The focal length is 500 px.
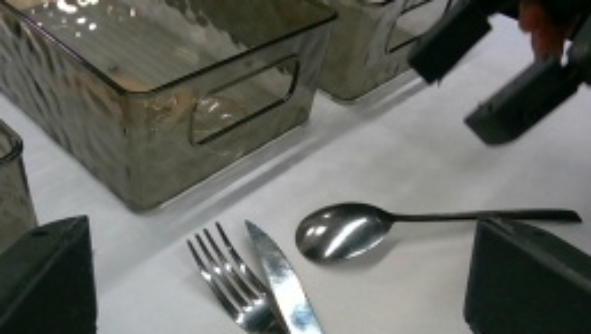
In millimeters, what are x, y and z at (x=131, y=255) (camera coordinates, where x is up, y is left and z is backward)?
(-44, 82, -240)

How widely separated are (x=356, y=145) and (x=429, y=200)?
6.2cm

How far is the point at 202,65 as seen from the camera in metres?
0.383

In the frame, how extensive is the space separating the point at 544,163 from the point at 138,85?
28.8cm

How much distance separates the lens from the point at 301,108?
33.4 centimetres

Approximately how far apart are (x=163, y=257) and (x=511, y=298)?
191 millimetres

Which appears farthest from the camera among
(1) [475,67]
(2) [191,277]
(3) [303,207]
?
(1) [475,67]

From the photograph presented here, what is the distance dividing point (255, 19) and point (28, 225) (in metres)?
0.217

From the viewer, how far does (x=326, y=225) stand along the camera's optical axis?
0.271 metres

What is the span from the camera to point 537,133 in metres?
0.391

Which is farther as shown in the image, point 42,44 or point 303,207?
point 303,207

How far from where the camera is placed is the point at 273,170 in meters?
0.308

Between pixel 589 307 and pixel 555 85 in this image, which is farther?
pixel 555 85

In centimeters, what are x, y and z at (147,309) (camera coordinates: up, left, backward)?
(-6.6, 6.8, -21.8)

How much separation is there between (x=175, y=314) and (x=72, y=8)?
0.317 meters

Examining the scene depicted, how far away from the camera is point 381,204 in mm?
301

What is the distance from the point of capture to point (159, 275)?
0.767 feet

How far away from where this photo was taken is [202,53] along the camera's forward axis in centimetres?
39.7

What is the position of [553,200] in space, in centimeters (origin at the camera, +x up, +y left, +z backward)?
(-2.2, -16.2, -33.2)

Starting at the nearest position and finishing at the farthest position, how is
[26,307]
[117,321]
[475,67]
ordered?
1. [26,307]
2. [117,321]
3. [475,67]

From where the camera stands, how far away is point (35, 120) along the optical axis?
29.7 cm

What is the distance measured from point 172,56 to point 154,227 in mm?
177
